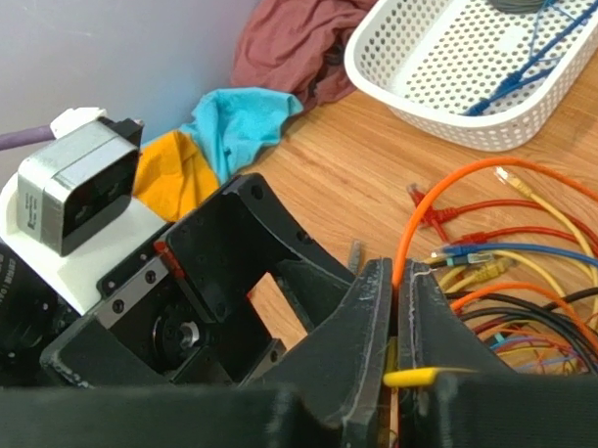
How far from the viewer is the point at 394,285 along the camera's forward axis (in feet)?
0.401

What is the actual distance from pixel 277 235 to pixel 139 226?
0.206 ft

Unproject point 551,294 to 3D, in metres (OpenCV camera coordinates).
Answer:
(0.221, 0.062, 0.528)

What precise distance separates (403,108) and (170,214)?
28.9cm

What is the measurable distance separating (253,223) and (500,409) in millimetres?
285

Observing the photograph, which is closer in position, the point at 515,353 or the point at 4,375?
the point at 4,375

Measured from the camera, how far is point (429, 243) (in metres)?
0.622

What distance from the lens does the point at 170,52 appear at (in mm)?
819

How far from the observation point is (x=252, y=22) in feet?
2.804

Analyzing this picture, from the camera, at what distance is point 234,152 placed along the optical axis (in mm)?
775

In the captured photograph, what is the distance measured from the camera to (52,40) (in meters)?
0.729

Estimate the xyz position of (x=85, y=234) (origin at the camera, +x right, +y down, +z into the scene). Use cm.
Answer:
(-8.7, 0.4, 27.8)

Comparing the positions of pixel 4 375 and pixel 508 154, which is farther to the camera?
pixel 508 154

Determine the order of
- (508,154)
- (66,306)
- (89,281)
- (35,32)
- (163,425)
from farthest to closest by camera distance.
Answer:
(35,32) → (508,154) → (66,306) → (89,281) → (163,425)

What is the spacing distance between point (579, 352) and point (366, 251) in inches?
9.40

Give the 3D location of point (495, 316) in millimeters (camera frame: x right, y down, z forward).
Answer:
(177, 83, 549)

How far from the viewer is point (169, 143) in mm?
742

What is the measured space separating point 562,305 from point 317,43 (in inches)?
16.78

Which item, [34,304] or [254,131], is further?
[254,131]

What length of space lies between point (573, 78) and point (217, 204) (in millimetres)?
457

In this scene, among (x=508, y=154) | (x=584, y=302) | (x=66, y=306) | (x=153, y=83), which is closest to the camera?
(x=66, y=306)

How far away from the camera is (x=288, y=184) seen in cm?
74.0

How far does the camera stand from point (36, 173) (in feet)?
0.824
